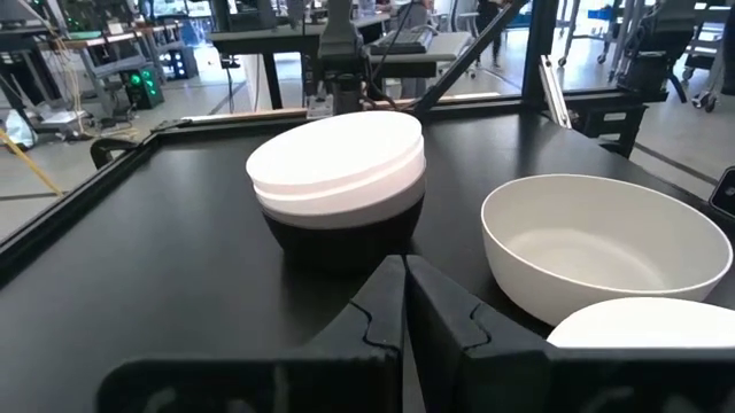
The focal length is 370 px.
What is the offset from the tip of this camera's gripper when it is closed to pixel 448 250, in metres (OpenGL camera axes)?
(0.065, -0.020, -0.247)

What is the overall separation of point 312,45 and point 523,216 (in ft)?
3.20

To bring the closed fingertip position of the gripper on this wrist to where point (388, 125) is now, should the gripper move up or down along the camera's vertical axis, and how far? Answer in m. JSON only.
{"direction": "up", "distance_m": 0.098}

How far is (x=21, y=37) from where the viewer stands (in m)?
3.68

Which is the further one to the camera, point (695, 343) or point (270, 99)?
point (270, 99)

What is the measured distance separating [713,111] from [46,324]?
4.48 m

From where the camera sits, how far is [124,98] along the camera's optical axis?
4.57 metres

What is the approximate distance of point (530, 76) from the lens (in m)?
0.70

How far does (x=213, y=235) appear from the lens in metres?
0.40

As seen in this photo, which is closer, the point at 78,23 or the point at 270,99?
the point at 270,99

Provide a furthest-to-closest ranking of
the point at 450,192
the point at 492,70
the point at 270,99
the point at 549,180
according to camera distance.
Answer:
1. the point at 492,70
2. the point at 270,99
3. the point at 450,192
4. the point at 549,180

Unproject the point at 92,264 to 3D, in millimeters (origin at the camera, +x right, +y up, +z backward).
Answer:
(-281, -55, -371)

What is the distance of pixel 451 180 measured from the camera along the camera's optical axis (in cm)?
48.3

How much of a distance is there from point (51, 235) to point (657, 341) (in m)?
0.57

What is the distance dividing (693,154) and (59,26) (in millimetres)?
5883

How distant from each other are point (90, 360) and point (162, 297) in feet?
0.22

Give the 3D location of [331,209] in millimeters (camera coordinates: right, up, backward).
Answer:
(-30, 0, -283)

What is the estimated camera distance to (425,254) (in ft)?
1.16

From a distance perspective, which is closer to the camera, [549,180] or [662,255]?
[662,255]

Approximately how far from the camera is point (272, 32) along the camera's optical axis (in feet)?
3.80

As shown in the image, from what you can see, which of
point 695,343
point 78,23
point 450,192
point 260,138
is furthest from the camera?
point 78,23

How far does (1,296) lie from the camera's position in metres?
0.34

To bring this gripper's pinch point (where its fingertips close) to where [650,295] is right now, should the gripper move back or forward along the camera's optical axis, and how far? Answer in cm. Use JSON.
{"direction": "forward", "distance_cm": 10.5}

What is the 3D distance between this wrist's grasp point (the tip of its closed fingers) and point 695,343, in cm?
18.1

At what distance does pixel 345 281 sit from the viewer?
0.33m

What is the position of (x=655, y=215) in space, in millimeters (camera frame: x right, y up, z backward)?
(226, -4, -292)

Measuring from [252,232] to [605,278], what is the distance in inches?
13.40
